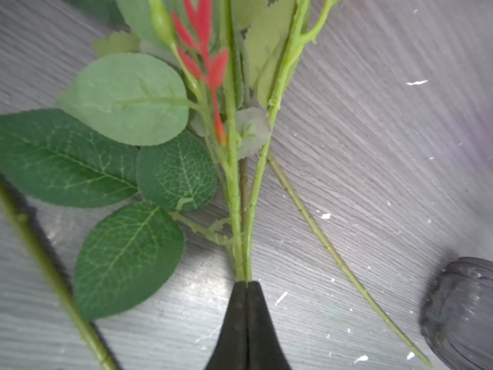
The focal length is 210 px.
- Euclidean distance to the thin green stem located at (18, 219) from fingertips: 0.093 m
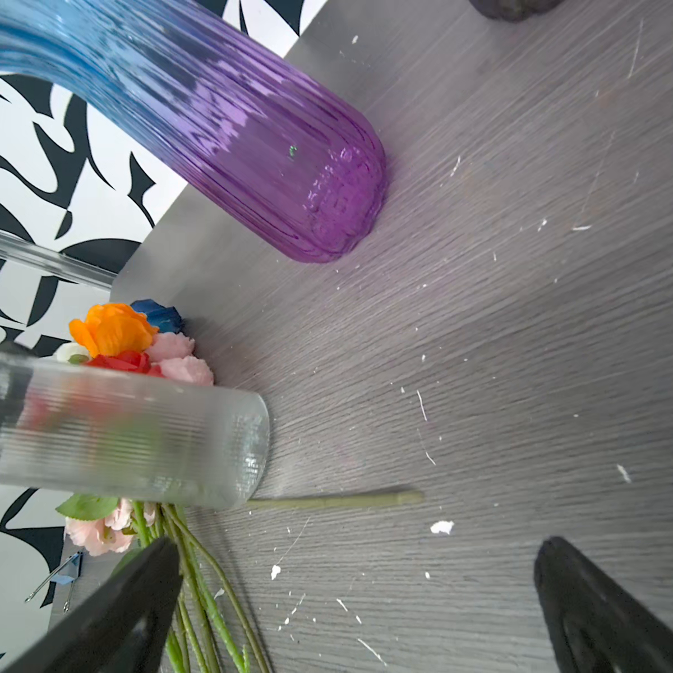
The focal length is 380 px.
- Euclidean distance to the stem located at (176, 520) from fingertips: 0.321 m
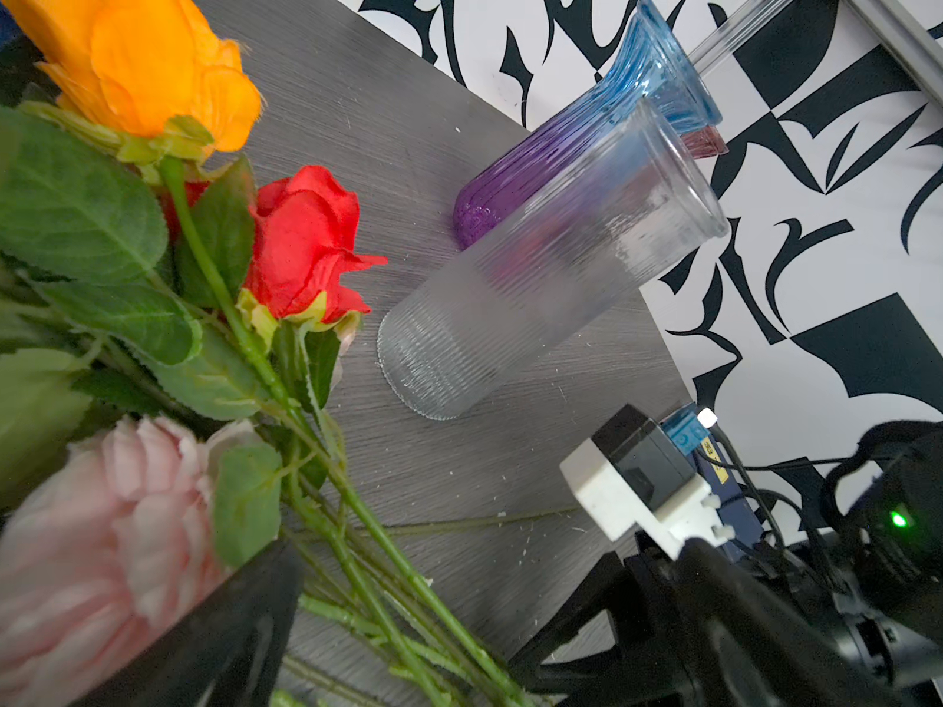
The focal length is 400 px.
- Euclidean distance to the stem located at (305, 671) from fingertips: 0.133 m
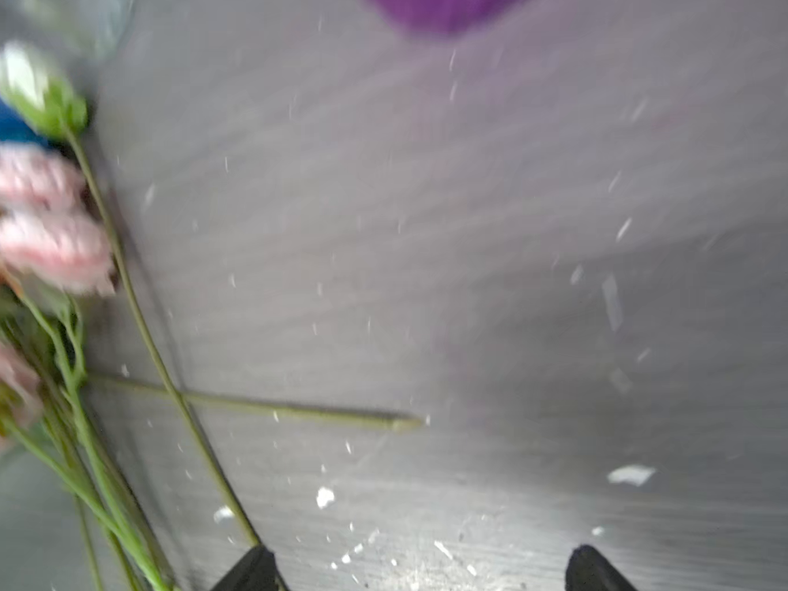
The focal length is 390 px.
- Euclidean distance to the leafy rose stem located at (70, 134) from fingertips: 0.406 m
